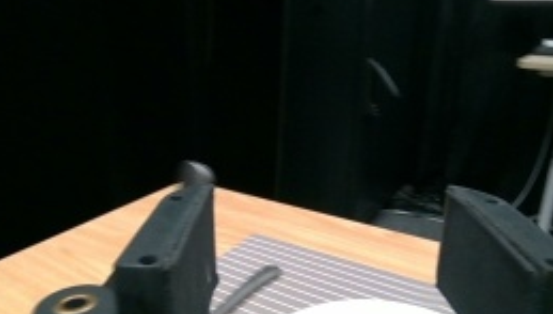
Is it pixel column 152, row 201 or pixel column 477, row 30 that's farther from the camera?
pixel column 477, row 30
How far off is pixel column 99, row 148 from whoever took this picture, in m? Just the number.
1.36
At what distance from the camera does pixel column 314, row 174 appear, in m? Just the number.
1.66
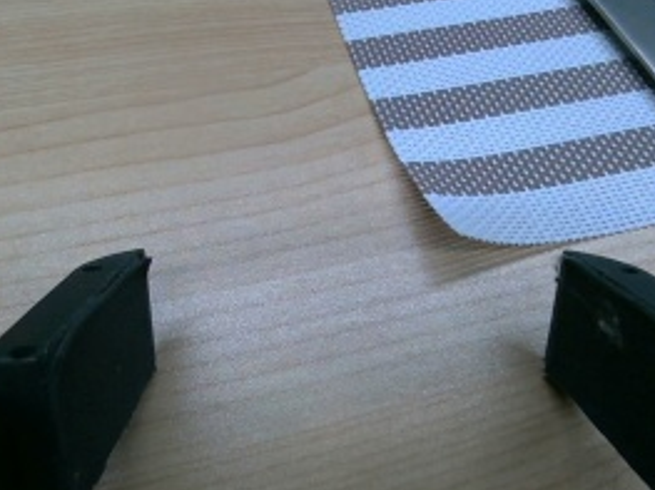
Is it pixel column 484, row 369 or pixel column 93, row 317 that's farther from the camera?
pixel column 484, row 369
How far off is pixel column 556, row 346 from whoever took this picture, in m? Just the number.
0.10
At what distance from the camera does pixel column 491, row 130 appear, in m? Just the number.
0.13
